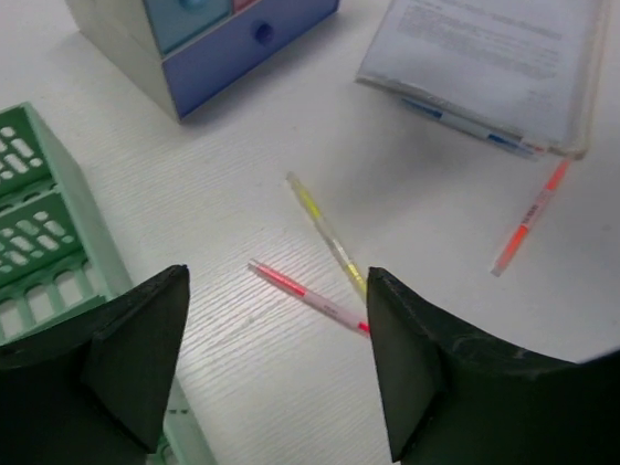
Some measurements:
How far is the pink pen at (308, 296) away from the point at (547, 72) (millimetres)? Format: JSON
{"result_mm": 360}
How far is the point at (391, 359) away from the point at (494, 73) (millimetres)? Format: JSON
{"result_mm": 442}
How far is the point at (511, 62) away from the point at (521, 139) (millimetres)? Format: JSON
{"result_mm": 101}
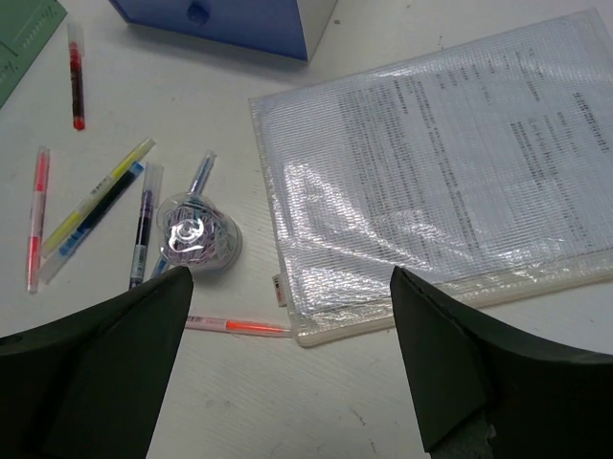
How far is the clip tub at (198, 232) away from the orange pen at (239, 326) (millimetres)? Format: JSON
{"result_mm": 84}
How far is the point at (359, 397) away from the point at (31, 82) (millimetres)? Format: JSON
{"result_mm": 486}
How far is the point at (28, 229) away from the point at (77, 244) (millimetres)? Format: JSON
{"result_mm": 62}
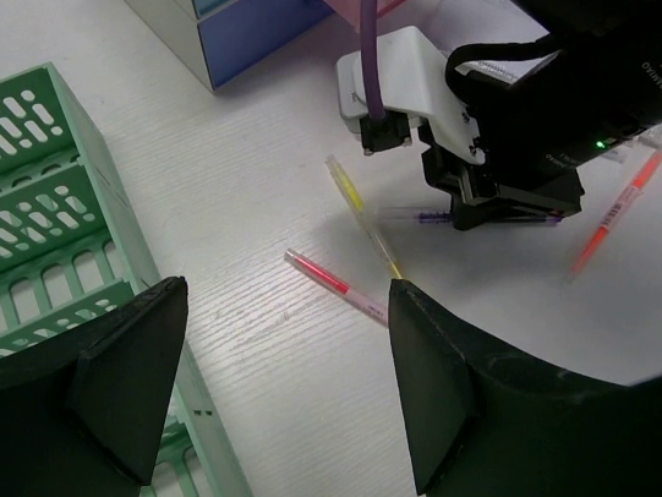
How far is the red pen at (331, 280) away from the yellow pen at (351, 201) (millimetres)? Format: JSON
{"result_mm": 68}
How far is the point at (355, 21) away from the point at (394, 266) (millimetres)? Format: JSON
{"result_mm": 174}
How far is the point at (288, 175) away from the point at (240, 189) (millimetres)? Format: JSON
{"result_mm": 39}
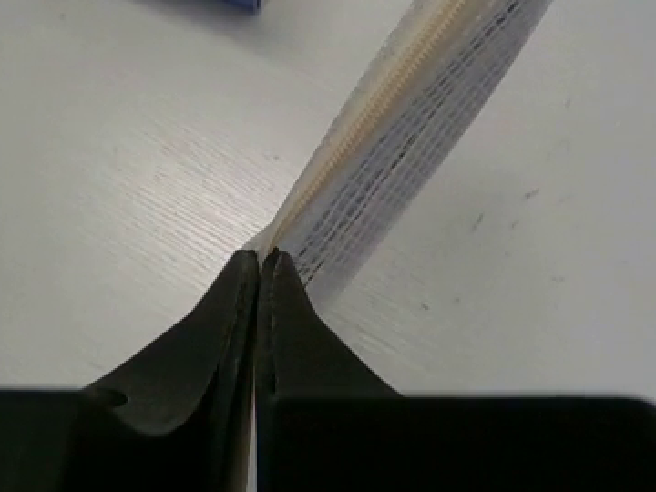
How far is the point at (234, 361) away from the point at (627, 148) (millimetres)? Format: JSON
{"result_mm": 486}
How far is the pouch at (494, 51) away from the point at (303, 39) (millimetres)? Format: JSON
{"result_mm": 380}
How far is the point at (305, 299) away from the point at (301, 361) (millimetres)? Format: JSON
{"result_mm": 27}
